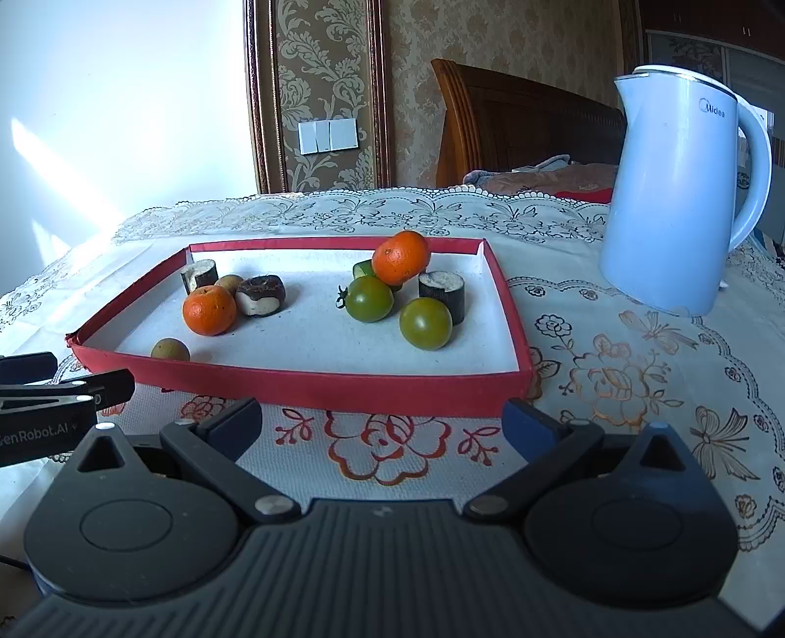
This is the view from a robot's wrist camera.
The red-rimmed tray seen at x=309, y=355 to the green tomato seen at x=366, y=300, how far?
0.054 metres
In three-dimensional space, how far apart are the orange seen at x=208, y=308 and the green fruit seen at x=426, y=322?
0.156 metres
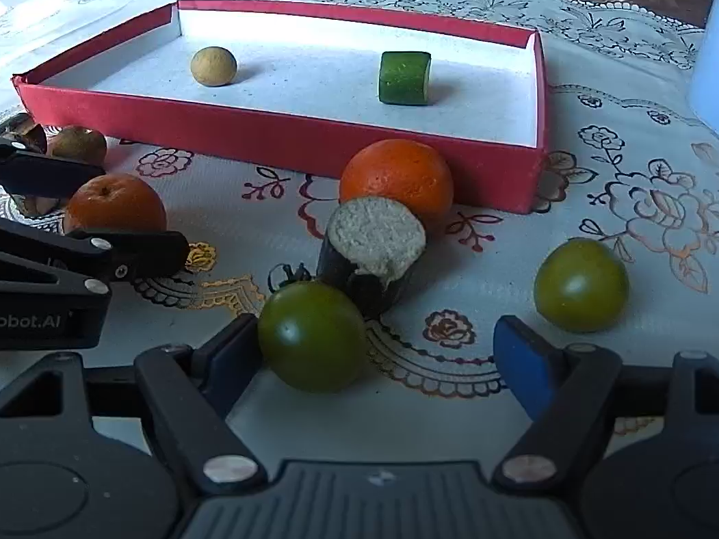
The green tomato seen at x=312, y=340 to the shallow red-rimmed cardboard tray seen at x=495, y=174, how far?
0.115 metres
